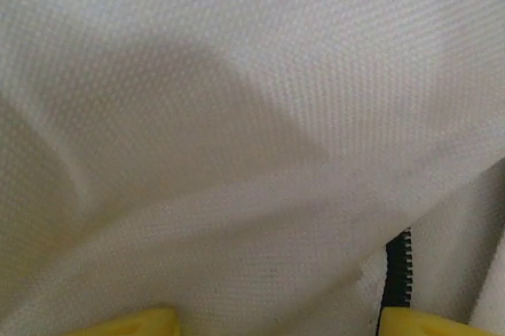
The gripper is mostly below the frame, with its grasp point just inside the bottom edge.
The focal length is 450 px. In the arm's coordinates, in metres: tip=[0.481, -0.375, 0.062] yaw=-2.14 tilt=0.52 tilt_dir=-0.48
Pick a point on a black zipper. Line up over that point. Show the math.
Black zipper: pixel (395, 277)
Spot straight below the gripper: (278, 332)
Gap right in the image ≈ 0.025 m
Gap up in the image ≈ 0.011 m
Image right, in the arm's axes = (cos(yaw), sin(yaw)) = (cos(-2.14), sin(-2.14)) = (-0.539, -0.842)
Image up, in the arm's axes = (-sin(yaw), cos(yaw)) = (0.842, -0.539)
Move = gap right × image right + gap up × image up = 0.025 × (-0.539, -0.842) + 0.011 × (0.842, -0.539) = (-0.004, -0.027) m
Goal = tip + move = (0.481, -0.375) + (-0.004, -0.027) = (0.477, -0.402) m
Distance to move = √((-0.004)² + (-0.027)²) = 0.027 m
Lined up before the move (within 0.02 m)? 0.027 ≥ 0.02, so no
